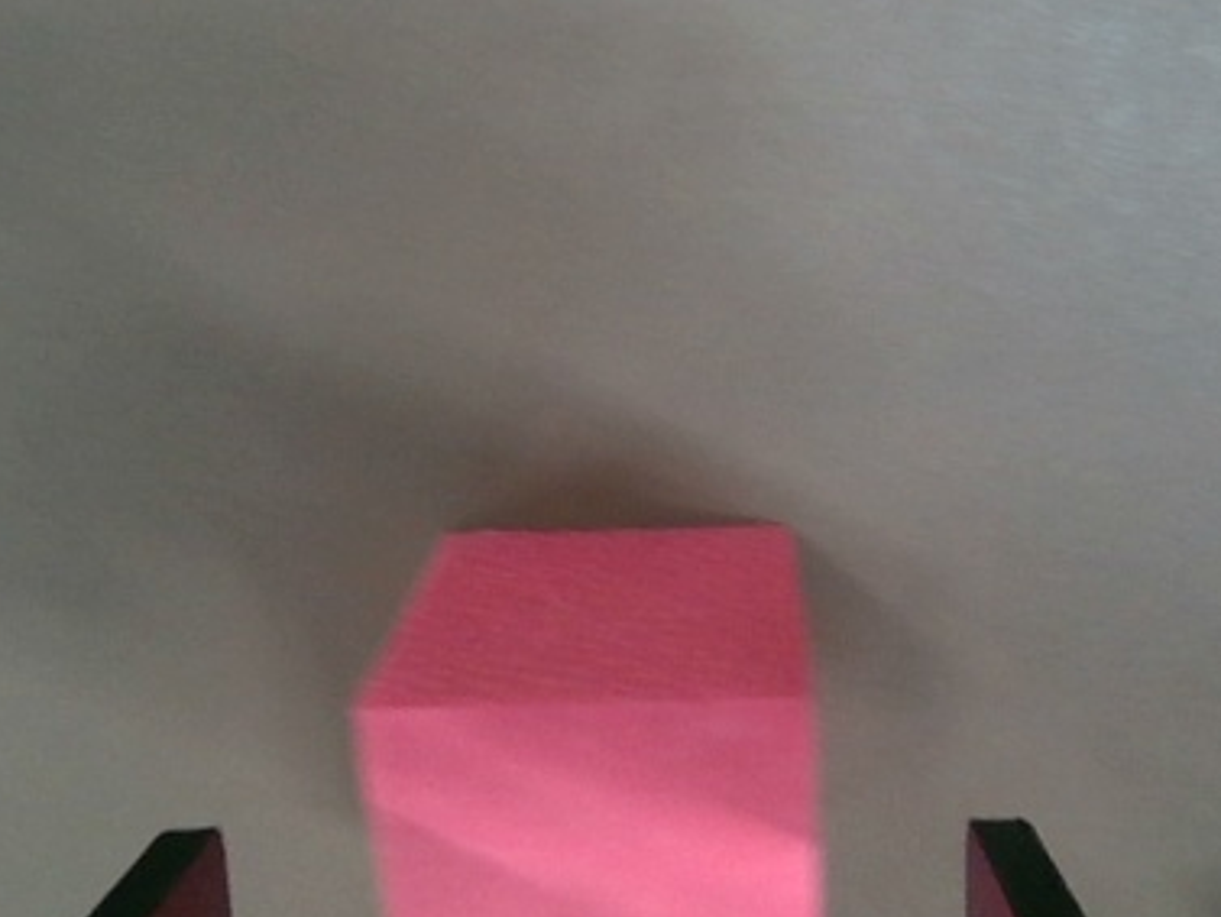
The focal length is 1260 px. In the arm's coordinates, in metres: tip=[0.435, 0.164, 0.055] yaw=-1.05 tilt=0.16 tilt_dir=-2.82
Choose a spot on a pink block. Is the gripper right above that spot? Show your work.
Pink block: at (584, 711)
Where the gripper would land: (600, 832)
Offset right in the picture ≈ -0.002 m
Offset up in the picture ≈ 0.017 m
Picture right, in the arm's axes = (cos(yaw), sin(yaw)) = (cos(-1.05), sin(-1.05)) = (0.498, -0.867)
Picture up, in the arm's axes = (-sin(yaw), cos(yaw)) = (0.867, 0.498)
Move = offset right × picture right + offset up × picture up = -0.002 × (0.498, -0.867) + 0.017 × (0.867, 0.498) = (0.014, 0.010) m
New position = tip + move = (0.435, 0.164) + (0.014, 0.010) = (0.449, 0.174) m
Distance to move = √(0.014² + 0.010²) = 0.017 m
Lined up (within 0.02 m)? 0.017 < 0.02, so yes
